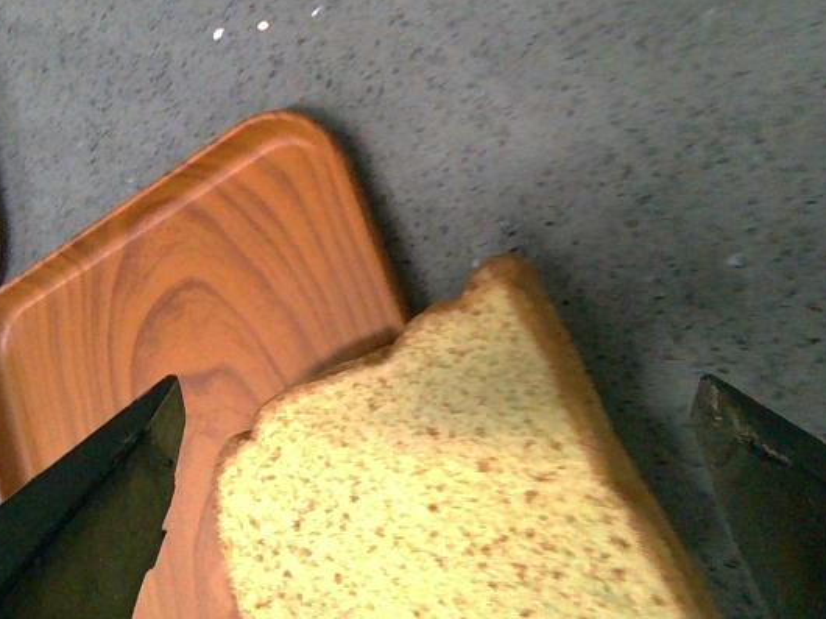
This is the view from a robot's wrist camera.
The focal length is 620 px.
### The squarish tan speckled bread slice: how far above or below the gripper axis, as the wrist camera sees it (inches)?
2.3 down

### How far is the fingertip position from the orange wood-grain tray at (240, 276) (inches)?
5.4

### fingertips to the squarish tan speckled bread slice, forward component along the gripper's pointing direction only (inches)?
1.2

